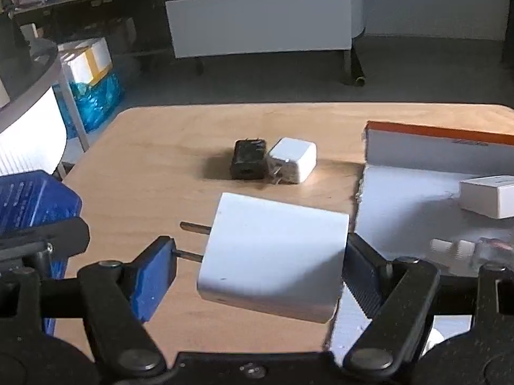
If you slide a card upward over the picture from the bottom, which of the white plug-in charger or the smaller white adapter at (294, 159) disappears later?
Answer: the smaller white adapter
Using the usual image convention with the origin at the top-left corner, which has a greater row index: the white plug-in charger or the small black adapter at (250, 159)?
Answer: the white plug-in charger
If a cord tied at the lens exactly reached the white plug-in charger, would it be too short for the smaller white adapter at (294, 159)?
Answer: yes
